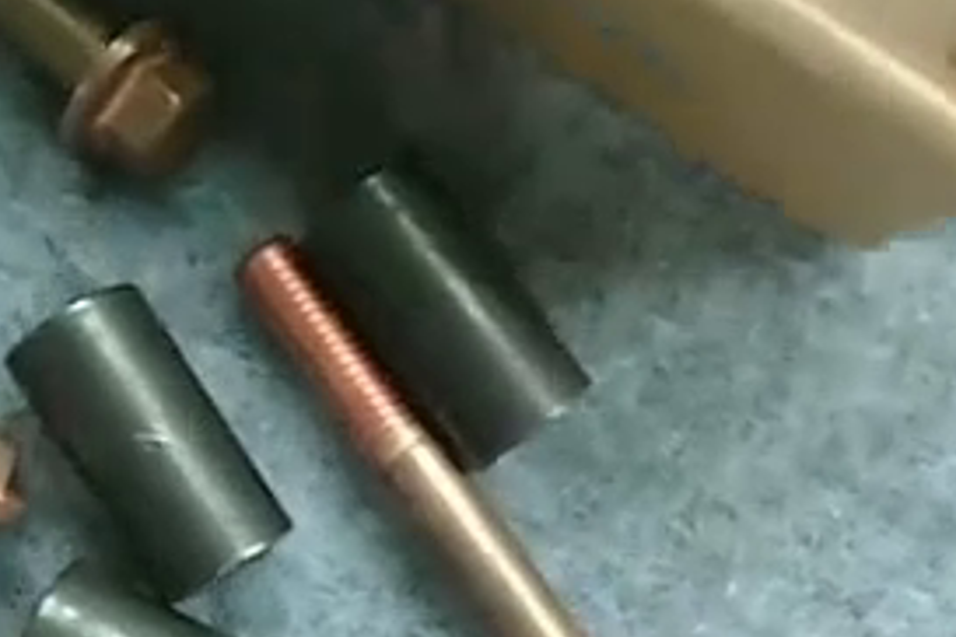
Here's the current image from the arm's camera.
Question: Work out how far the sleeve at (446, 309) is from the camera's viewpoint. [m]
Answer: 0.180 meters

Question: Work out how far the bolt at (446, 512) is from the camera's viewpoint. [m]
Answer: 0.187 meters

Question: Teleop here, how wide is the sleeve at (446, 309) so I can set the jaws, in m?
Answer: 0.018 meters

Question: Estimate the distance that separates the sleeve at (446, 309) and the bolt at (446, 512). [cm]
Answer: 2.4 centimeters

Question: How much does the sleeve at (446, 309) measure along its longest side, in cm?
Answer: 3.4 centimeters

